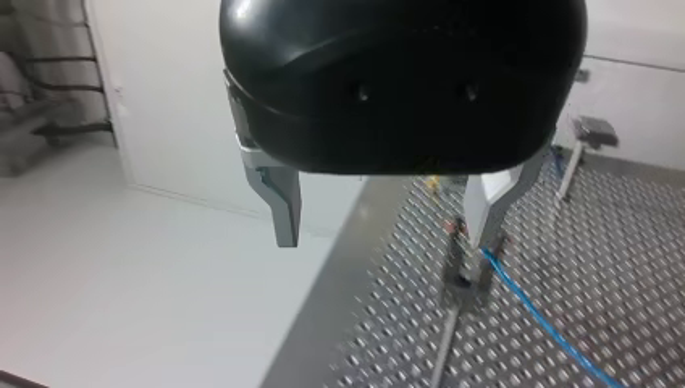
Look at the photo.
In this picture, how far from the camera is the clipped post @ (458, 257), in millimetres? 309 mm.
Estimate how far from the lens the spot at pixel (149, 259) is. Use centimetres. 149.5 cm.
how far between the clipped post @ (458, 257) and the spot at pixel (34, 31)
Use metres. 1.977 m.
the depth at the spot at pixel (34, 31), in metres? 1.754 m.
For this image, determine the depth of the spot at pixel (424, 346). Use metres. 0.431 m.
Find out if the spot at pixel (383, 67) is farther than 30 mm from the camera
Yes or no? Yes.
